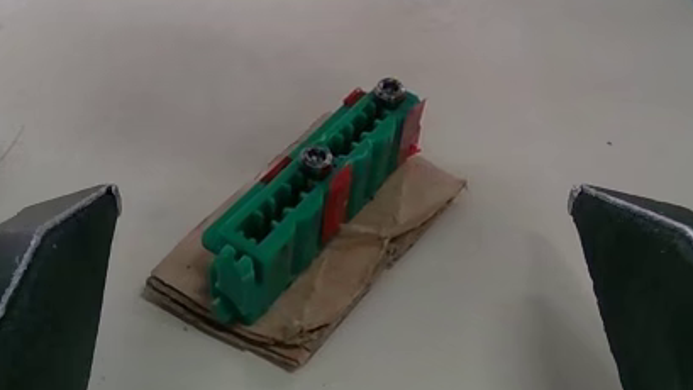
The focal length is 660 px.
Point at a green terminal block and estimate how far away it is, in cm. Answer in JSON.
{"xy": [273, 231], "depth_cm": 9.3}
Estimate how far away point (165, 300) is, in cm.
10.1
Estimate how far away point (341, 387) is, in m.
0.092
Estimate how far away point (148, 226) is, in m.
0.112
